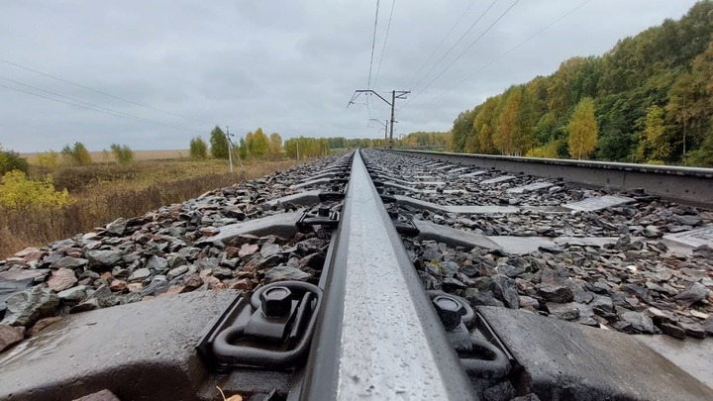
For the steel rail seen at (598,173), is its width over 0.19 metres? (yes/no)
No
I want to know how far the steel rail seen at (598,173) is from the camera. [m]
2.57
